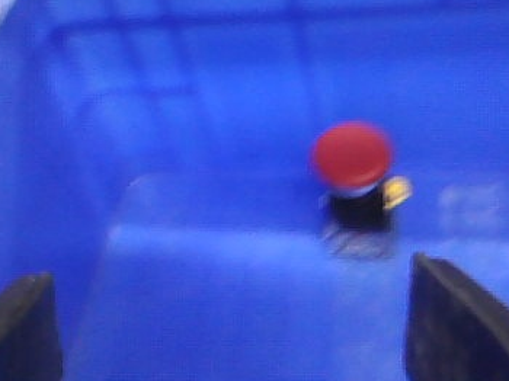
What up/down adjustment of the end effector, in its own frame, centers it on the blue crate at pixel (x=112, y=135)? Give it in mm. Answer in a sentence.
The up/down offset of the blue crate at pixel (x=112, y=135) from the tool axis, in the end effector's frame, is 81mm down.

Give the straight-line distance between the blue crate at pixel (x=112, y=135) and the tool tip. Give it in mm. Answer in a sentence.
The blue crate at pixel (x=112, y=135) is located 306mm from the end effector's fingertips.

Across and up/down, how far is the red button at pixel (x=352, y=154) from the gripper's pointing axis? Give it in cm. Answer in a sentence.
The in-plane displacement from the gripper axis to the red button at pixel (x=352, y=154) amounts to 6.1cm right and 5.9cm down.

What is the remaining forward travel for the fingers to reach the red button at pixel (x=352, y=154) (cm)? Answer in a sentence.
Projected onto the approach axis, the distance from the fingertips to the red button at pixel (x=352, y=154) comes to 20.7cm.

